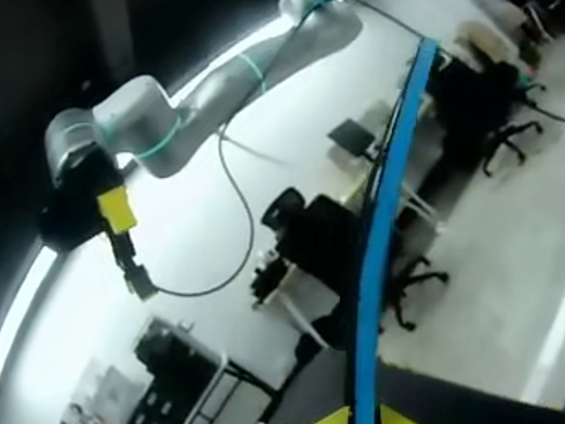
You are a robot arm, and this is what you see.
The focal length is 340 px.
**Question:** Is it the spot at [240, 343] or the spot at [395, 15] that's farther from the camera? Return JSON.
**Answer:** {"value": "spot at [395, 15]"}

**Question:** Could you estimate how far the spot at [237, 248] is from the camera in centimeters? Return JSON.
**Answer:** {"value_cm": 298}

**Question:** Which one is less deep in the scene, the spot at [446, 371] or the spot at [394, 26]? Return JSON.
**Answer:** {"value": "spot at [446, 371]"}

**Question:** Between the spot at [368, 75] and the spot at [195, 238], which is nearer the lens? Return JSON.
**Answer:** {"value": "spot at [195, 238]"}

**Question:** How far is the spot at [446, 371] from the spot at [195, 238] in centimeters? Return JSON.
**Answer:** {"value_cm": 231}

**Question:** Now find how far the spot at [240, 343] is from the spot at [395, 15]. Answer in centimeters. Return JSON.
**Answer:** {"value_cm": 449}

